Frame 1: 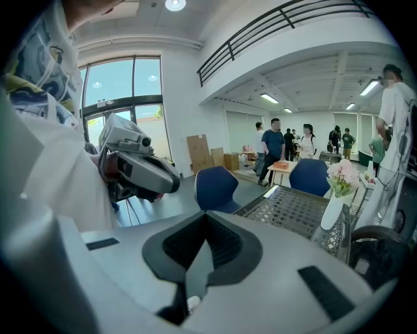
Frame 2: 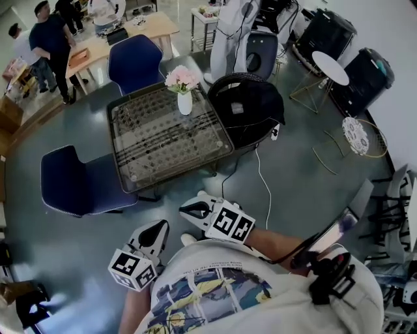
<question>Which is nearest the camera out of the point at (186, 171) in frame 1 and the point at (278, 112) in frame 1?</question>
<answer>The point at (186, 171) in frame 1.</answer>
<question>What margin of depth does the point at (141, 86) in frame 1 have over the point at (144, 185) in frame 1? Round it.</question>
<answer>About 213 centimetres.</answer>
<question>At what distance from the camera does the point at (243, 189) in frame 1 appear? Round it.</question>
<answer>About 207 centimetres.</answer>
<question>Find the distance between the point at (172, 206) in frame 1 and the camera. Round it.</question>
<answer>About 187 centimetres.</answer>
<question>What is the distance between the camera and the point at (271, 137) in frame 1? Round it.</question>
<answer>About 203 centimetres.</answer>
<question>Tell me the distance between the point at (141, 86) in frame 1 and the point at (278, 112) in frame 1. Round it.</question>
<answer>About 673 centimetres.</answer>
